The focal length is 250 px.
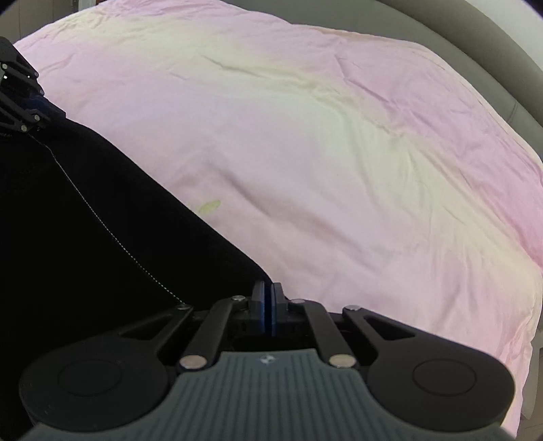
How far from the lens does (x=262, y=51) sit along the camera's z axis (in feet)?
1.480

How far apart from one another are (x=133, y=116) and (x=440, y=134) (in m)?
0.543

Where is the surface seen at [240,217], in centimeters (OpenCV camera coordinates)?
(-2.4, -0.7, 21.7)

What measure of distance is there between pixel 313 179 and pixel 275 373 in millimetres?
232

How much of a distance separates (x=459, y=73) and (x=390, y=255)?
83.1 centimetres

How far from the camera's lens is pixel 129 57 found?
35.1 centimetres

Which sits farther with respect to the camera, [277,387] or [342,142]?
[342,142]

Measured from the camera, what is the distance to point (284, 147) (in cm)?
28.3

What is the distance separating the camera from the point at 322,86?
1.350 ft

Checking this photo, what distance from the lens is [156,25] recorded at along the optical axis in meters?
0.472

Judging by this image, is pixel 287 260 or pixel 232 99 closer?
pixel 287 260

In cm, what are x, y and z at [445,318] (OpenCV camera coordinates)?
(18.3, 9.6, 20.1)

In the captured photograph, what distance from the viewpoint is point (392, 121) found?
1.325 feet

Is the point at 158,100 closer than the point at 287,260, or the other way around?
the point at 287,260

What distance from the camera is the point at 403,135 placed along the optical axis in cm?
38.5

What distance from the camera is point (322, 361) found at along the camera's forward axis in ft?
0.191

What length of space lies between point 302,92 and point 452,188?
0.300m

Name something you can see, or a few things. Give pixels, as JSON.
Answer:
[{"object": "pants", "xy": [85, 237]}]
